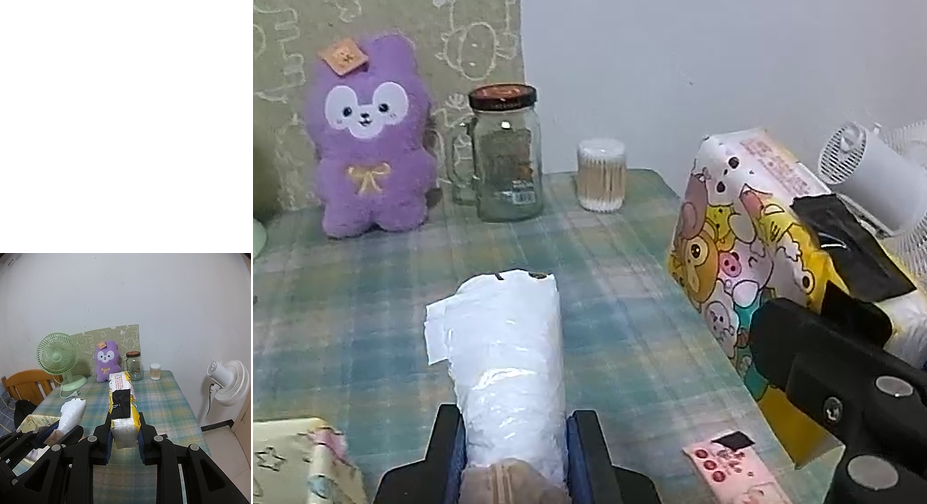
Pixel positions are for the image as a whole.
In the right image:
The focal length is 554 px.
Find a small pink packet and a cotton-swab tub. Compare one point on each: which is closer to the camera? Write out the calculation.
Small pink packet: at (744, 497), depth ~ 28.2 cm
Cotton-swab tub: at (602, 179), depth ~ 59.3 cm
Depths: 28.2 < 59.3
Closer: small pink packet
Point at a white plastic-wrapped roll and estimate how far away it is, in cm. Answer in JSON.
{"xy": [510, 363], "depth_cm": 11.5}
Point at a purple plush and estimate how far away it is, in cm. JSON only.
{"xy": [373, 148], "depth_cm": 55.1}
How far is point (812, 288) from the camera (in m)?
0.10
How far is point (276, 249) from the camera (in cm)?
58.3
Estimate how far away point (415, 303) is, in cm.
48.0
